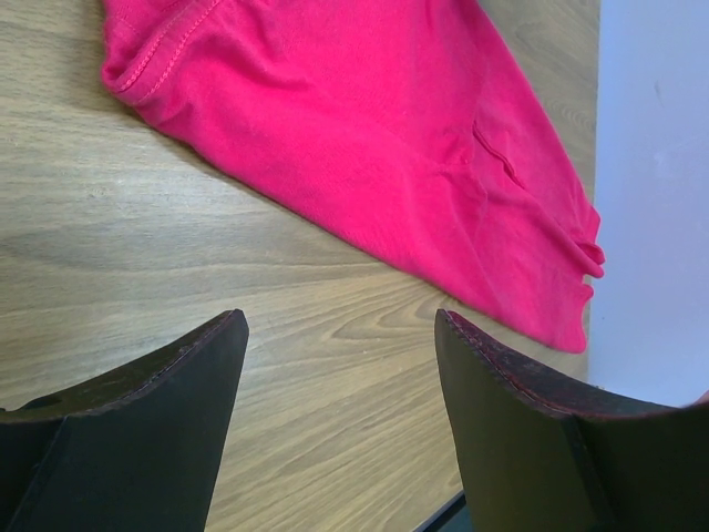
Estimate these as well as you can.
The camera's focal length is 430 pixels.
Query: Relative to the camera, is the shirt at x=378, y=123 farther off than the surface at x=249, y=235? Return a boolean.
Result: true
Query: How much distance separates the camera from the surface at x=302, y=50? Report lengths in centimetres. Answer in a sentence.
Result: The surface at x=302, y=50 is at a depth of 23.7 cm.
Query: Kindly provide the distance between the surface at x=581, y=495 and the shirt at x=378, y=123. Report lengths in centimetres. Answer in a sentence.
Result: The direct distance between the surface at x=581, y=495 and the shirt at x=378, y=123 works out to 26.2 cm.
